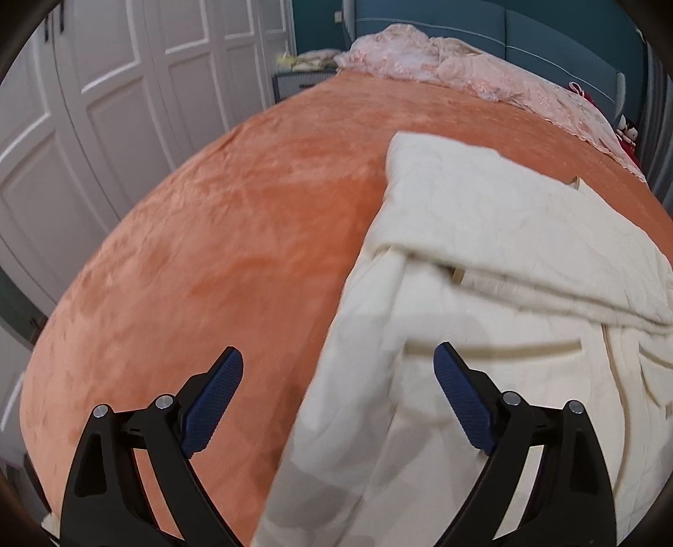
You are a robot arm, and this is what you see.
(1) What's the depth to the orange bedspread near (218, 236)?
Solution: 231 mm
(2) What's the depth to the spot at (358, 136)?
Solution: 383 mm
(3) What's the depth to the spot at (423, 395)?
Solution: 118 mm
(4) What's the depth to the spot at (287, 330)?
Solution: 170 mm
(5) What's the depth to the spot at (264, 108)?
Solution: 1326 mm
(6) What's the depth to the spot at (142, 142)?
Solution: 669 mm
